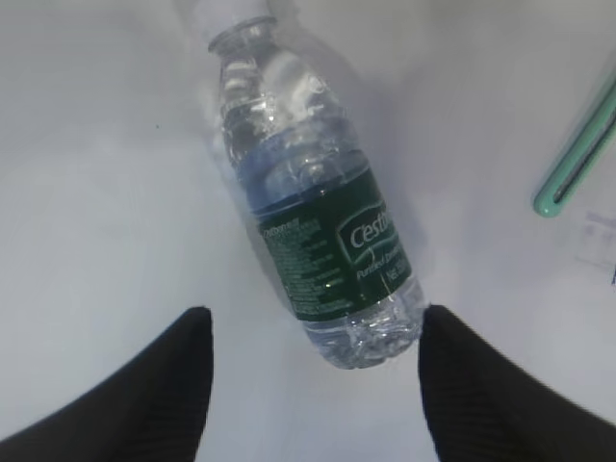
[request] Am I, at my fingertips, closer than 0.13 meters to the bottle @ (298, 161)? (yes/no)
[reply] Yes.
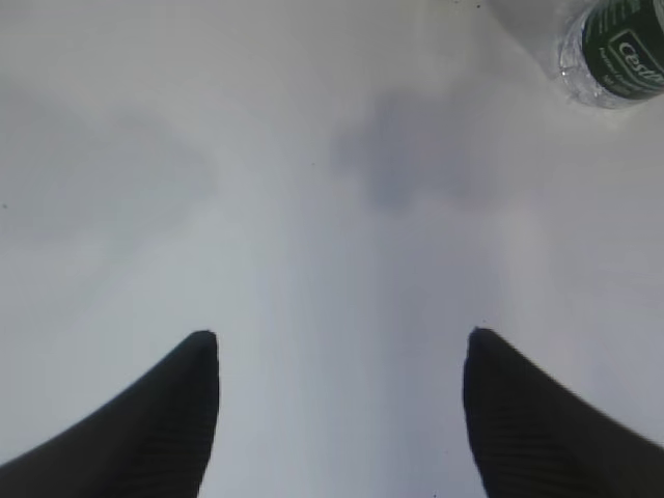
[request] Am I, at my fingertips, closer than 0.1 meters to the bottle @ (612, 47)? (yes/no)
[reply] No.
